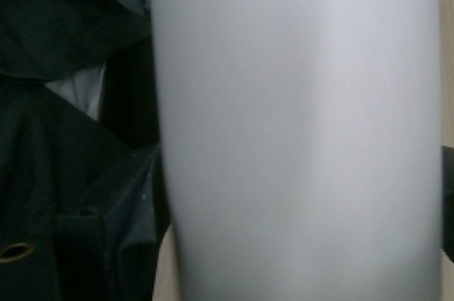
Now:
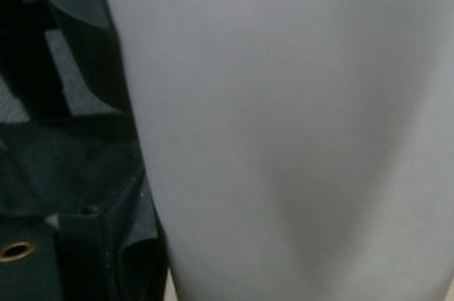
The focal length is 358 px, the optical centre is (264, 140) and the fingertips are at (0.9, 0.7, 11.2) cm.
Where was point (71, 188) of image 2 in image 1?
[69, 55]
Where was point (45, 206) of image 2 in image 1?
[44, 72]
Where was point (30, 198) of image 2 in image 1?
[27, 63]
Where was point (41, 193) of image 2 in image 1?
[38, 59]
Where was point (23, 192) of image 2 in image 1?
[19, 55]
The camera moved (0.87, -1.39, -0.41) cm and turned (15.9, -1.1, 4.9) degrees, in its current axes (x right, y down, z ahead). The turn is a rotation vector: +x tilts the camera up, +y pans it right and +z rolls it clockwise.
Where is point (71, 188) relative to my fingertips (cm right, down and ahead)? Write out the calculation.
Match in image 1: (69, 55)
Lens distortion: small, but the parallax is too slight for a reliable depth
Depth by eye ~ 29.3 cm
Right of the camera ~ -16.0 cm
Down from the camera ~ 4.0 cm
Offset = (right, down, depth) - fingertips = (-16.0, 4.0, 29.3) - (0.9, 0.7, 11.2) = (-16.9, 3.3, 18.1) cm
Between the fingers? no
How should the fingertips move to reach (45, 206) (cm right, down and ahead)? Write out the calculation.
Match in image 1: (44, 72)
Lens distortion: small, but the parallax is too slight for a reliable depth
Depth by eye ~ 27.5 cm
Right of the camera ~ -17.1 cm
Down from the camera ~ 5.2 cm
Offset = (right, down, depth) - fingertips = (-17.1, 5.2, 27.5) - (0.9, 0.7, 11.2) = (-18.0, 4.5, 16.3) cm
Between the fingers? no
